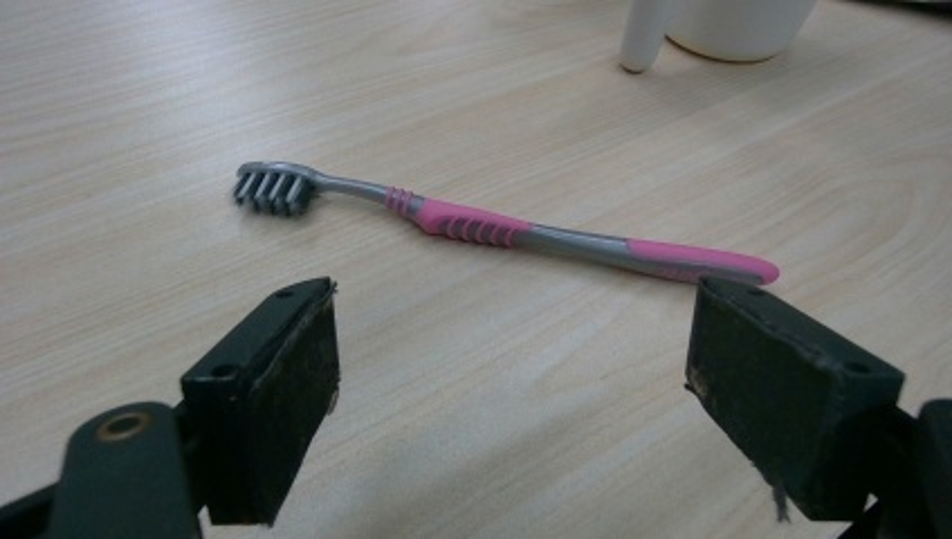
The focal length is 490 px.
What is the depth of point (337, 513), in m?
0.116
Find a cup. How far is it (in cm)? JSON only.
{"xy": [735, 30], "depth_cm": 22.7}
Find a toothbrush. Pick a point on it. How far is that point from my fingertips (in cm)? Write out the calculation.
Where the fingertips would meet: pixel (517, 302), depth ≈ 11.4 cm
Toothbrush: pixel (275, 185), depth ≈ 17.3 cm
Ahead = object depth - fingertip depth = 17.3 - 11.4 = 5.9 cm
Right of the fingertips ≈ -8.1 cm
Down from the fingertips ≈ -3.8 cm
Total distance = √(ahead² + right² + down²) = √(5.9² + (-8.1)² + (-3.8)²) = 10.7 cm
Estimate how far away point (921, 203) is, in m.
0.188
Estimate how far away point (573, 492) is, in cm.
12.0
